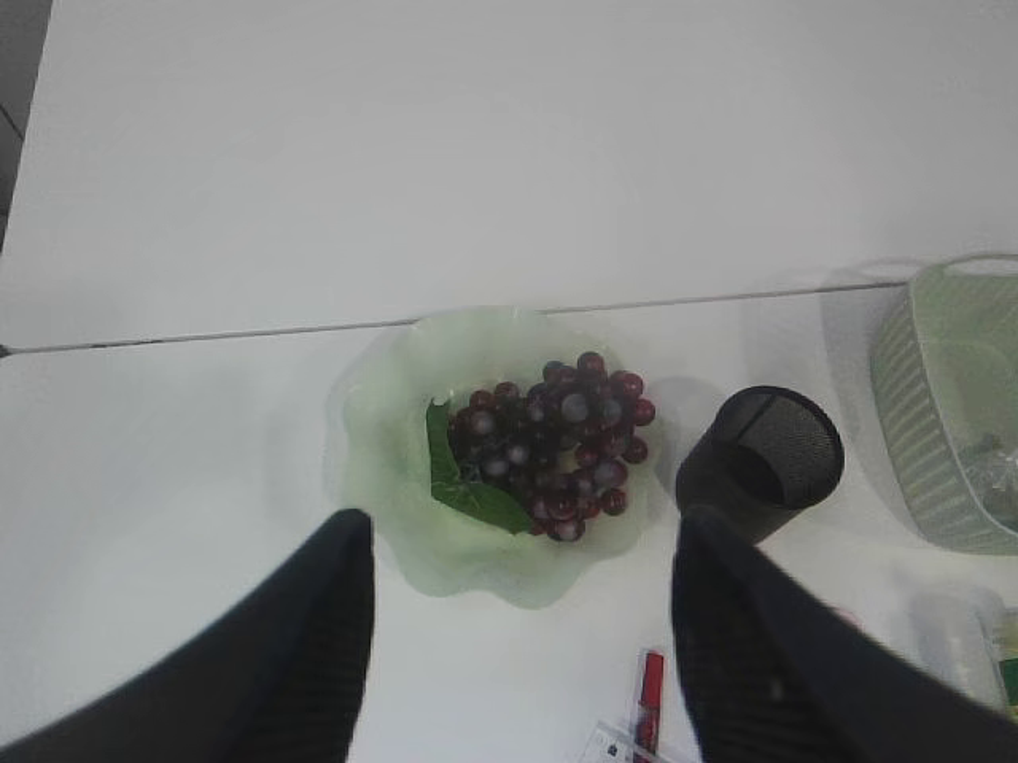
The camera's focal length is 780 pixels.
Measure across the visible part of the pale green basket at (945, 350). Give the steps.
Actual size ≈ 20.5 cm
Edge pixels: (944, 264), (944, 546)
Apparent size = 546 - 264 = 282 px
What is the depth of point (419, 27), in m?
0.794
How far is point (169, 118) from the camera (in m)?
0.719
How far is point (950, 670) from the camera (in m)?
0.537
